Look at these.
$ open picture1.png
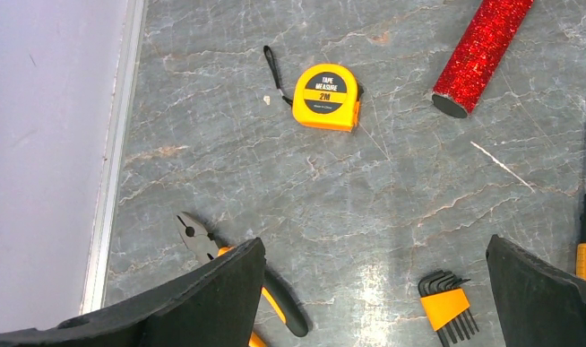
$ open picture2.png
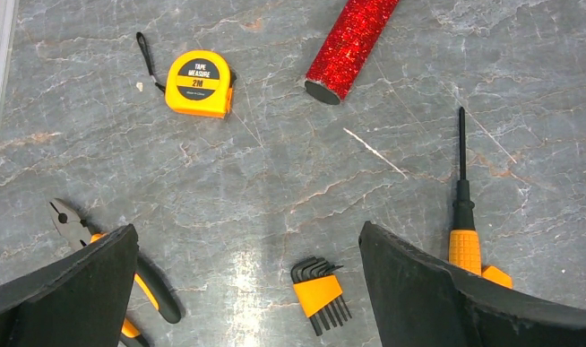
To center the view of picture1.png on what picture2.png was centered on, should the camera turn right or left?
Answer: right
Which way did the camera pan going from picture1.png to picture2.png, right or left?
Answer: right
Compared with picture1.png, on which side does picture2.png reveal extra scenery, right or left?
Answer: right
